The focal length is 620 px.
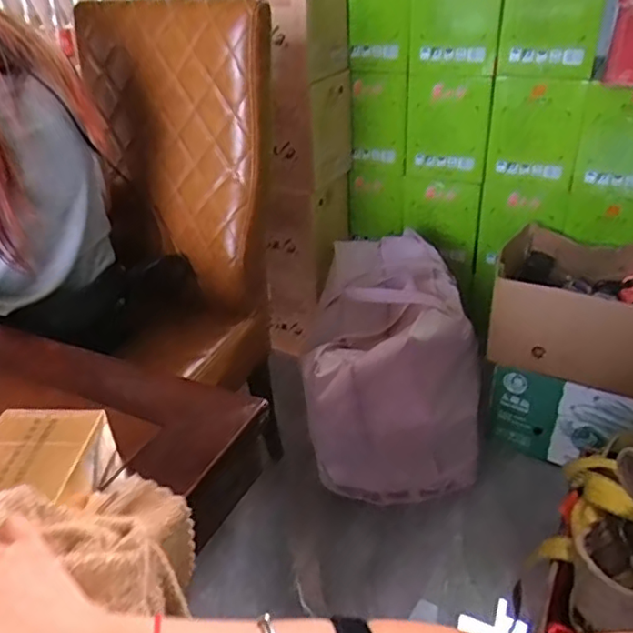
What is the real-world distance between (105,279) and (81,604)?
81.9 centimetres

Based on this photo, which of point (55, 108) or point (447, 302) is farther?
point (447, 302)

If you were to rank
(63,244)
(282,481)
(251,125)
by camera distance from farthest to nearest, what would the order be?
1. (282,481)
2. (251,125)
3. (63,244)

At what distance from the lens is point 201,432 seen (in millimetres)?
545

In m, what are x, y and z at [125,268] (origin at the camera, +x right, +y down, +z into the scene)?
(-0.344, -0.086, 1.113)

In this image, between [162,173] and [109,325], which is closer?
[109,325]

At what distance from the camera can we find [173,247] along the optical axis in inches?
48.63

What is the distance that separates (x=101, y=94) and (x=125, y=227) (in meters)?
0.30

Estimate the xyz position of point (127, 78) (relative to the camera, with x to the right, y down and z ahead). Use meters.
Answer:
(-0.357, -0.450, 1.178)

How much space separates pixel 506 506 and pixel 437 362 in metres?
0.50

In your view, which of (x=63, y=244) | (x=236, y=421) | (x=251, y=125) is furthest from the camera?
(x=251, y=125)

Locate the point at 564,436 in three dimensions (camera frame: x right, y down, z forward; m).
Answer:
(0.550, 0.266, 1.384)

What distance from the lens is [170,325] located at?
3.747 ft

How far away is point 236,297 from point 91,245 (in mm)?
288

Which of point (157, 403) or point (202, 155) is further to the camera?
point (202, 155)

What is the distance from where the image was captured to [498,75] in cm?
149.3

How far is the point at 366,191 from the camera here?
5.905 ft

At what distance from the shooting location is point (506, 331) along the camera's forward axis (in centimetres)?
137.3

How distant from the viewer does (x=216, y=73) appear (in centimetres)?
109.4

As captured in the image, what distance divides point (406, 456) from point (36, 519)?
95.5cm

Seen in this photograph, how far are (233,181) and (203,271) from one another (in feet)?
0.60

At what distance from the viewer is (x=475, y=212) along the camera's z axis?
5.481 feet

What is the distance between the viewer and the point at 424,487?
132.4cm
